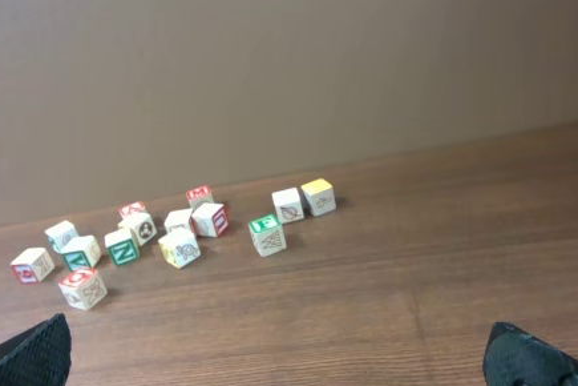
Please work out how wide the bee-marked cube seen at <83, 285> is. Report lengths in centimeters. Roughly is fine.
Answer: About 4 cm
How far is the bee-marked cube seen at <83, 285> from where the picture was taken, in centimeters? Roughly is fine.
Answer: About 43 cm
